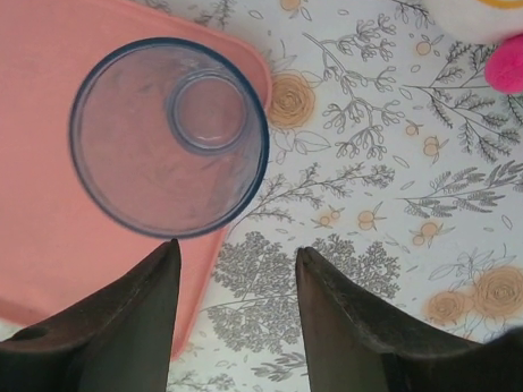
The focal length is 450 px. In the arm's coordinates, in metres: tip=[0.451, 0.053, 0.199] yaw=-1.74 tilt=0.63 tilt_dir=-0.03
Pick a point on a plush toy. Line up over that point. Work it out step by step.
Plush toy: at (512, 5)
Spot straight below the gripper: (265, 161)
Error right in the picture: about 0.128 m
Error up in the picture: about 0.095 m
Picture right, in the arm's axes = (cos(yaw), sin(yaw)) = (cos(-1.74), sin(-1.74)) = (-0.168, -0.986)
Picture up, in the arm's axes = (-sin(yaw), cos(yaw)) = (0.986, -0.168)
Move = error right * picture right + error up * picture up = 0.128 * (-0.168, -0.986) + 0.095 * (0.986, -0.168) = (0.072, -0.142) m
Goal = tip + move = (0.451, 0.053) + (0.072, -0.142) = (0.523, -0.089) m
Distance to move = sqrt(0.072^2 + (-0.142)^2) = 0.159 m
Lined up before moving (within 0.02 m)? 0.159 >= 0.02, so no
